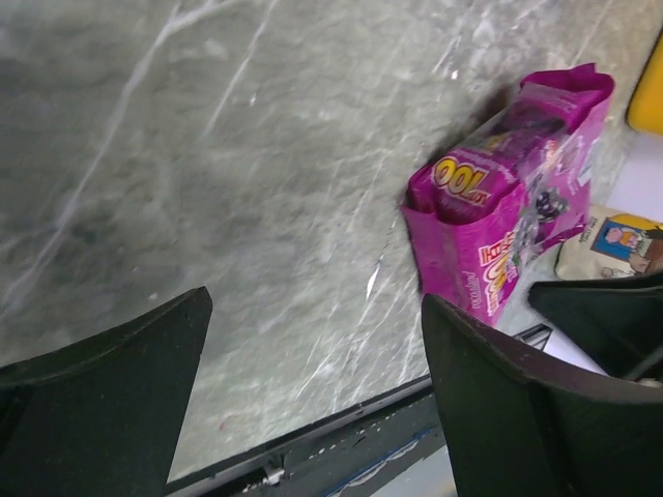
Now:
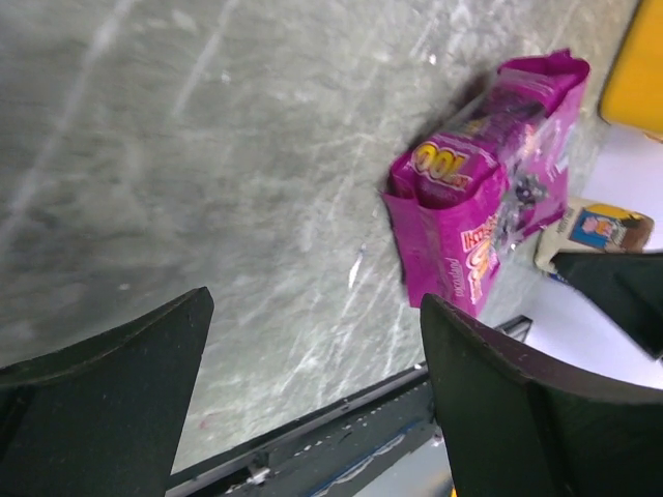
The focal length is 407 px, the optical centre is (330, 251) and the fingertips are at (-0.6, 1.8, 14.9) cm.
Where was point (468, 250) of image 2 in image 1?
[485, 264]
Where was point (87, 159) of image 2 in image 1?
[123, 180]
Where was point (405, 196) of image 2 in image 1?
[424, 210]
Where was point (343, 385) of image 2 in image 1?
[358, 391]
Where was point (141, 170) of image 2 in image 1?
[172, 188]
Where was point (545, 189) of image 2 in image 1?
[566, 203]
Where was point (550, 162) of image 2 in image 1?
[572, 175]
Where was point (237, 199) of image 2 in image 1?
[261, 213]
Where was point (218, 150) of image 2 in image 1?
[243, 168]
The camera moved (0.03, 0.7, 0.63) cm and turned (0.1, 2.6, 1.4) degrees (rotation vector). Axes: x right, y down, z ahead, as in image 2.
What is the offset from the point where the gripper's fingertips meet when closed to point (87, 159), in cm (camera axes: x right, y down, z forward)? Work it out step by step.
Match in image 1: (123, 180)
Lens distortion: small
Corrected for the turn = (123, 180) rotated by (-0.1, -2.6, -1.4) degrees = (98, 184)
Parallax in y = 184 - 159 = 25 px
Pixels from centre = 184 - 251 = -67 px
Depth = (focal length × move down - pixels from centre × move ahead) / parallax = (407 × 0.7 - (-67) × 0.63) / 25 = (284.9 - (-42.21)) / 25 = 327.11 / 25 = 13.1 cm
Right of the camera = (x - centre x) × depth / focal length = (87 - 330) × 13.1 / 407 = -7.8 cm
Down from the camera = (y - centre y) × depth / focal length = (159 - 251) × 13.1 / 407 = -3.0 cm
From the fingertips = (right, down, depth) - fingertips = (-7.8, -3.0, 13.1) - (-0.6, 1.8, 14.9) = (-7.2, -4.8, -1.8) cm
Between the fingers? no
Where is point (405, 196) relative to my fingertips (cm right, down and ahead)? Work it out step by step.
Match in image 1: (424, 210)
Lens distortion: small
Corrected for the turn = (424, 210) rotated by (-0.1, -2.6, -1.4) degrees = (404, 209)
Parallax in y = 209 - 196 = 13 px
Pixels from centre = 209 - 251 = -42 px
Depth = (focal length × move down - pixels from centre × move ahead) / parallax = (407 × 0.7 - (-42) × 0.63) / 13 = (284.9 - (-26.46)) / 13 = 311.36 / 13 = 24.0 cm
Right of the camera = (x - centre x) × depth / focal length = (405 - 330) × 24.0 / 407 = 4.4 cm
Down from the camera = (y - centre y) × depth / focal length = (196 - 251) × 24.0 / 407 = -3.2 cm
From the fingertips = (right, down, depth) - fingertips = (4.4, -3.2, 24.0) - (-0.6, 1.8, 14.9) = (5.0, -5.0, 9.1) cm
Between the fingers? no
